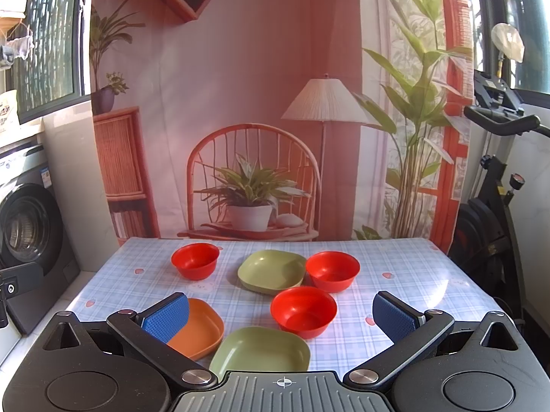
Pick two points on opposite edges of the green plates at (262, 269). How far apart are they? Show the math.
True span ≈ 14.7 cm
Opposite edges: (240, 266), (303, 277)
Span in pixels = √((303 − 240)² + (277 − 266)²) = 64 px
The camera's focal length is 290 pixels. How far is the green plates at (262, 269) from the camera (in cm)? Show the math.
Depth = focal length × true span ÷ span in pixels = 290 × 14.7 ÷ 64 = 66.6 cm
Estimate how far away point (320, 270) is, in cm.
64.1
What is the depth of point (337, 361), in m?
0.430
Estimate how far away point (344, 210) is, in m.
0.889
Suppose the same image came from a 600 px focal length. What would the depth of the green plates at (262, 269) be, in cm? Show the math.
Depth = focal length × true span ÷ span in pixels = 600 × 14.7 ÷ 64 = 137.8 cm
